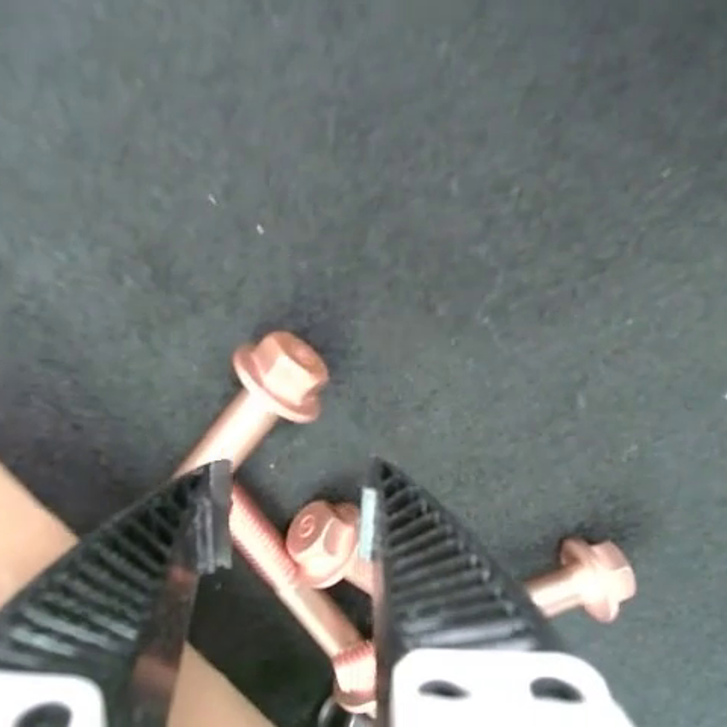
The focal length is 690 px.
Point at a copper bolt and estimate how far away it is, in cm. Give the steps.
Pixel: (594, 579)
Endpoints: (579, 607), (586, 542)
Apparent size = √((586 - 579)² + (607 - 542)²) = 65 px
Real size ≈ 1.5 cm
Depth = focal length · real size / apparent size = 690 · 1.5 / 65 = 15.9 cm
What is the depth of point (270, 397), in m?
0.134
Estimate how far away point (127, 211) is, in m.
0.125
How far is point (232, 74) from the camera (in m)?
0.115
